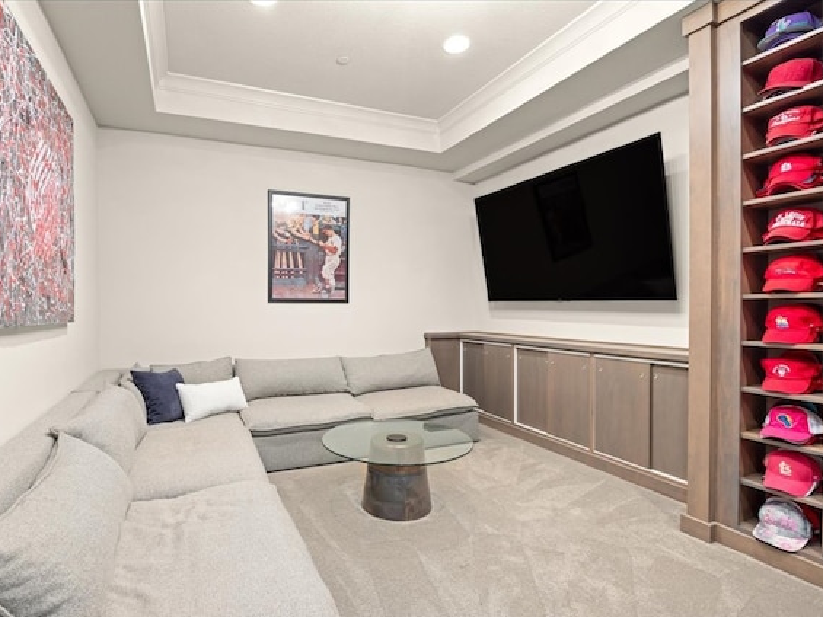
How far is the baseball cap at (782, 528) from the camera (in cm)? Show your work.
Opposite edges: (758, 514), (812, 536)
Real size ≈ 27.5 cm
Apparent size = √((812 − 758)² + (536 − 514)²) = 58 px
Focal length ≈ 460 px
Distance = focal length × real size / apparent size = 460 × 27.5 / 58 = 218.1 cm
